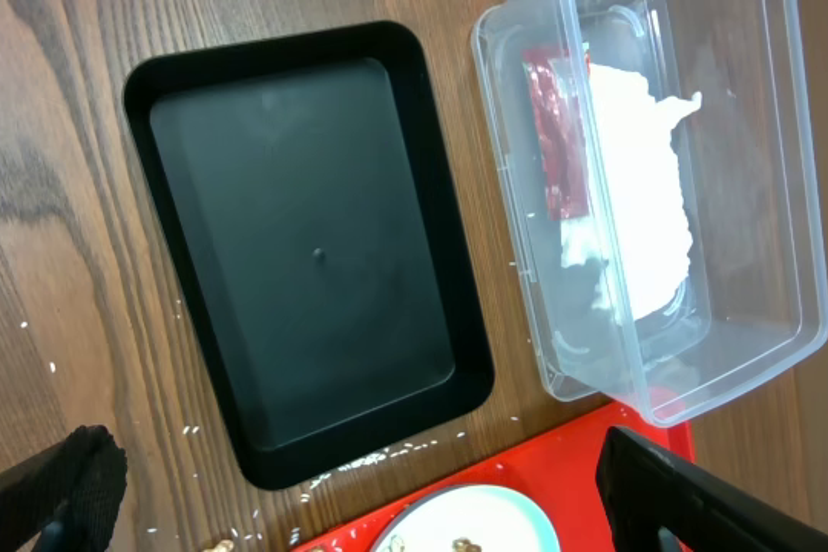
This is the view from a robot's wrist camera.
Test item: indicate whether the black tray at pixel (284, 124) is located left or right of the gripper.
Left
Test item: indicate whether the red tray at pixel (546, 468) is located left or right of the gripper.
Right
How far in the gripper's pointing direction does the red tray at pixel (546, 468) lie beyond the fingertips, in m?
Roughly 0.240 m
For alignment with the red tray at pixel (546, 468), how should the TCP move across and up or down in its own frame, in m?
0.160 m right, 0.263 m down
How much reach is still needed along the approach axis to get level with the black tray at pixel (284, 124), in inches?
Roughly 11.0 in
